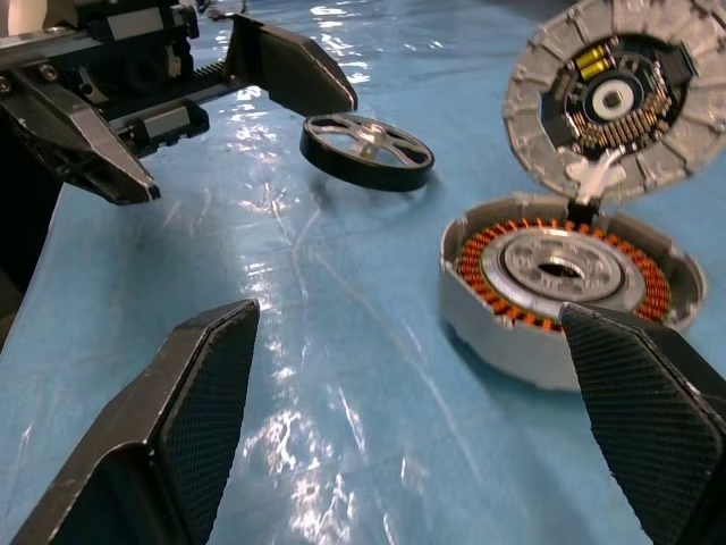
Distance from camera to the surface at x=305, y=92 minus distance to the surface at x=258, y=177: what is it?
-0.125 meters
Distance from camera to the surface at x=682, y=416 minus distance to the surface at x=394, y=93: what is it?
-0.359 meters
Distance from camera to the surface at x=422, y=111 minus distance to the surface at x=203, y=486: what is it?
0.317 meters
